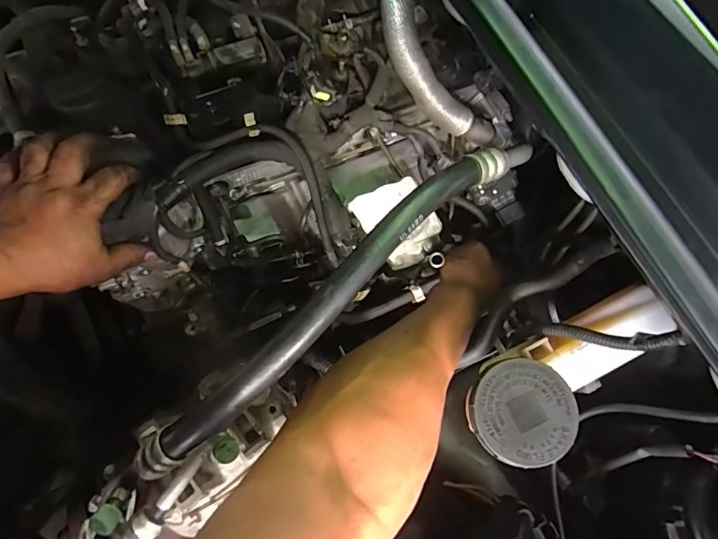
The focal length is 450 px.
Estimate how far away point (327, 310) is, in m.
0.29
